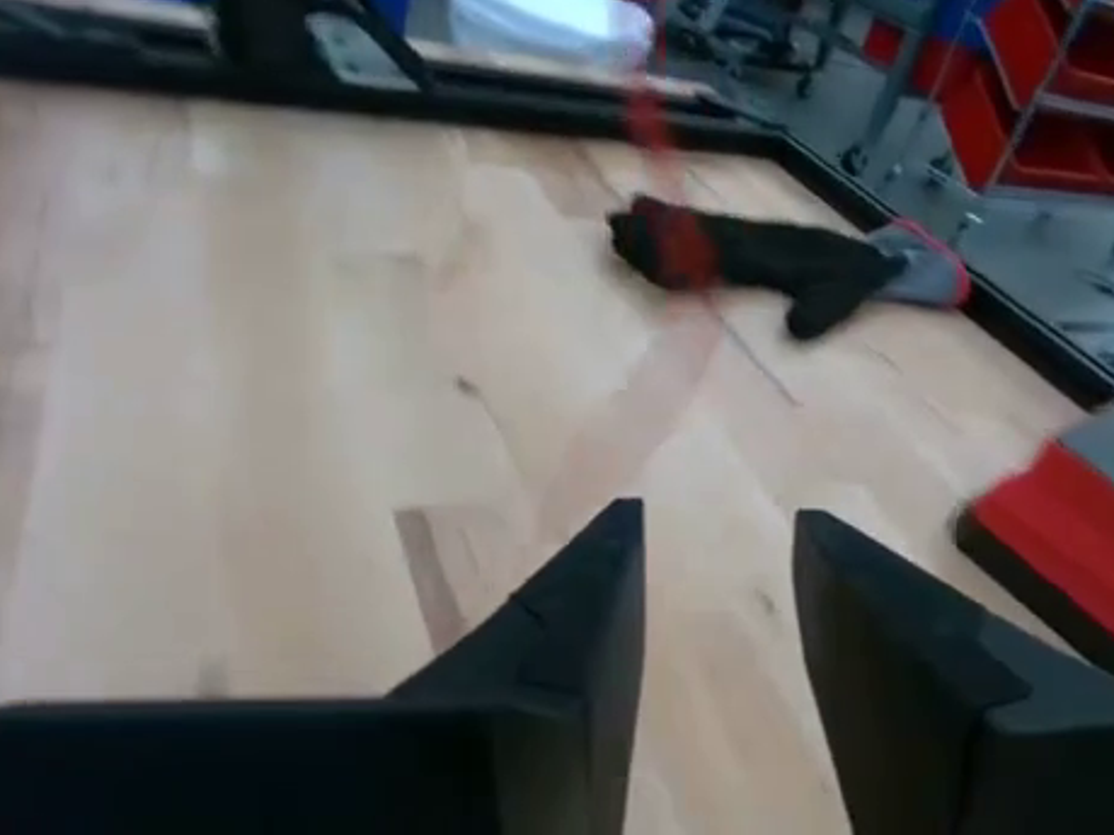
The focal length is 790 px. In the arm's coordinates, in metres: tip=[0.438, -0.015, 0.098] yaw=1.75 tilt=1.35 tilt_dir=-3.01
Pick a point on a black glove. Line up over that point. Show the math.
Black glove: at (788, 257)
Spot straight below the gripper: below the image
Offset right in the image ≈ 0.083 m
Offset up in the image ≈ 0.324 m
Image right, in the arm's axes = (cos(yaw), sin(yaw)) = (cos(1.75), sin(1.75)) = (-0.178, 0.984)
Image up, in the arm's axes = (-sin(yaw), cos(yaw)) = (-0.984, -0.178)
Move = offset right × image right + offset up × image up = 0.083 × (-0.178, 0.984) + 0.324 × (-0.984, -0.178) = (-0.334, 0.024) m
Target = tip + move = (0.438, -0.015) + (-0.334, 0.024) = (0.104, 0.009) m
Distance to move = √((-0.334)² + 0.024²) = 0.335 m
Lined up before moving (within 0.02 m)? 0.335 ≥ 0.02, so no
